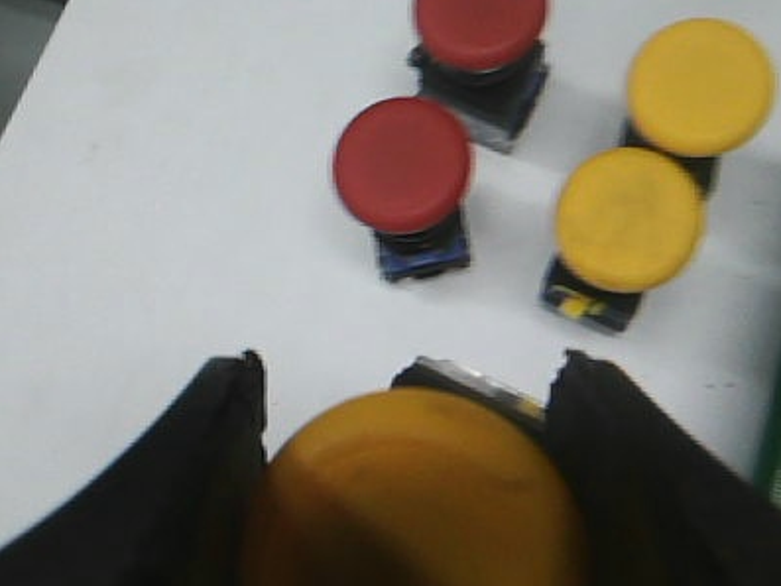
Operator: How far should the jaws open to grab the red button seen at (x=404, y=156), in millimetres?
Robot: 37 mm.
